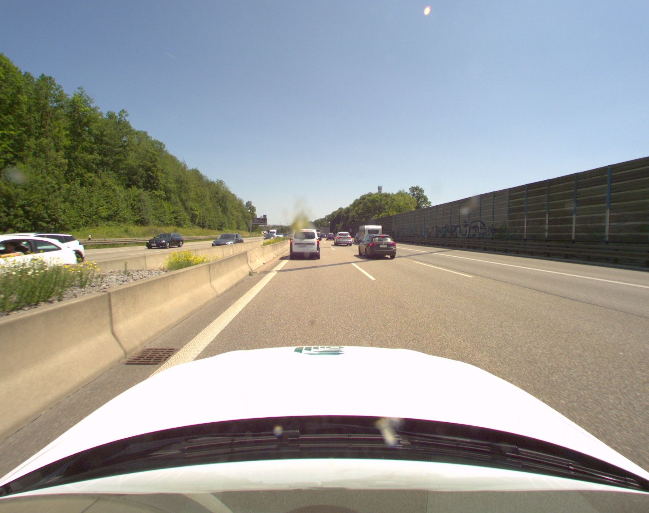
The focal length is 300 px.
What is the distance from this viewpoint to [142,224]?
48.4 metres

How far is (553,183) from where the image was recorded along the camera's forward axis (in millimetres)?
19594

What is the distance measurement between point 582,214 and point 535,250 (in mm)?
3056

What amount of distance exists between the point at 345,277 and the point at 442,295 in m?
3.79

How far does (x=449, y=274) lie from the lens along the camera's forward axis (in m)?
11.1

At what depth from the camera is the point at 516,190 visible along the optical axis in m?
23.2

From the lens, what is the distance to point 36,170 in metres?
32.4

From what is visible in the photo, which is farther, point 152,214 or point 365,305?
point 152,214

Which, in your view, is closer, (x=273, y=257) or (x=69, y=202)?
(x=273, y=257)

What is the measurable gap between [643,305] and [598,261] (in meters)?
11.1

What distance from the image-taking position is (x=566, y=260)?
53.9ft

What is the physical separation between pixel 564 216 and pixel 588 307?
52.7 ft

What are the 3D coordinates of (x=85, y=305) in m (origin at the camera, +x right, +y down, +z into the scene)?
(-2.62, 0.53, 3.27)

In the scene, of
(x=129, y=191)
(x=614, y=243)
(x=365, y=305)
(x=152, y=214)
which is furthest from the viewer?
(x=152, y=214)

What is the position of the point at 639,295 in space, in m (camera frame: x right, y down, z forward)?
(7.35, 0.88, 7.44)

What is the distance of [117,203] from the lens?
139 feet

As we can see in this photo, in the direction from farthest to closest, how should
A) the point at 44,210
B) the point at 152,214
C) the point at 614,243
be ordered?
1. the point at 152,214
2. the point at 44,210
3. the point at 614,243

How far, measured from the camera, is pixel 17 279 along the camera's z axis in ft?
11.7

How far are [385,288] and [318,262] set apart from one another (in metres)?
8.15

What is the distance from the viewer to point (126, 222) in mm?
44743

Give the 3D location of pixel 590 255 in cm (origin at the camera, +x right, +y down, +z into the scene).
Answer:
(1344, -9, 1589)

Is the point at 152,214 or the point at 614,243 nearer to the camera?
the point at 614,243

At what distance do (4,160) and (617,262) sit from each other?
5436 cm
